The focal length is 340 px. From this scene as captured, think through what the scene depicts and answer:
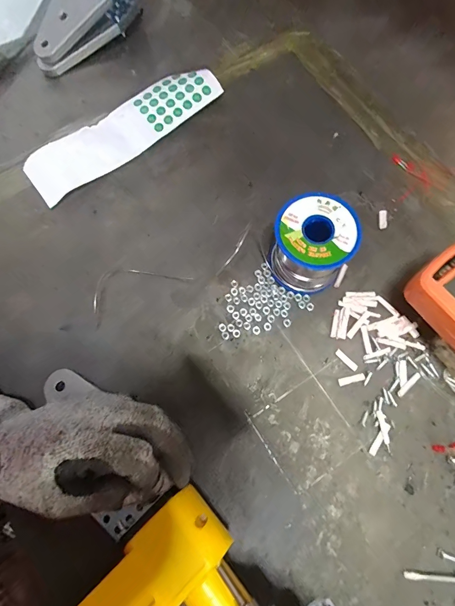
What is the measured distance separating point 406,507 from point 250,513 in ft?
0.398

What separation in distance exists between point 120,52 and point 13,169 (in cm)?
18.6

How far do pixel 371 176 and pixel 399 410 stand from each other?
0.229 meters

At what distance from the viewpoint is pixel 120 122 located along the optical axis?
374mm

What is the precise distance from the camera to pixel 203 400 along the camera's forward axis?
0.974 feet

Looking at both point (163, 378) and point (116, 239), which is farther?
point (116, 239)

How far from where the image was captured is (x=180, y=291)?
12.70 inches

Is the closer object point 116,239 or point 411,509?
point 411,509

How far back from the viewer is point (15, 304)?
0.322 metres

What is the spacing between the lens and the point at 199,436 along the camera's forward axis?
0.951 ft

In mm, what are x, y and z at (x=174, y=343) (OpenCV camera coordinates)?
(-48, 36, 309)

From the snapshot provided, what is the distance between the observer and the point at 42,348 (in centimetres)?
30.6

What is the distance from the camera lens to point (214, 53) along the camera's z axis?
410 millimetres

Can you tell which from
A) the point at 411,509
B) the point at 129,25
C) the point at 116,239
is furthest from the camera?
the point at 129,25

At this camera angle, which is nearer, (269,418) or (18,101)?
(269,418)

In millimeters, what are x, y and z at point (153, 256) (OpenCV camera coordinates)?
(-71, -44, 331)

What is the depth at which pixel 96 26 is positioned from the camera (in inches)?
15.13

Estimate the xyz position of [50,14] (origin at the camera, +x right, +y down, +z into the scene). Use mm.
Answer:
(-193, -314, 374)

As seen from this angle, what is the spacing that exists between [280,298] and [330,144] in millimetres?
179

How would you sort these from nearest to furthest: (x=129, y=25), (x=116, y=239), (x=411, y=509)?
(x=411, y=509)
(x=116, y=239)
(x=129, y=25)

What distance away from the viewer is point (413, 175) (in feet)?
1.143

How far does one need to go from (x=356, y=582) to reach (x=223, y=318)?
0.736ft

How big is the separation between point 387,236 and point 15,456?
34.7 centimetres
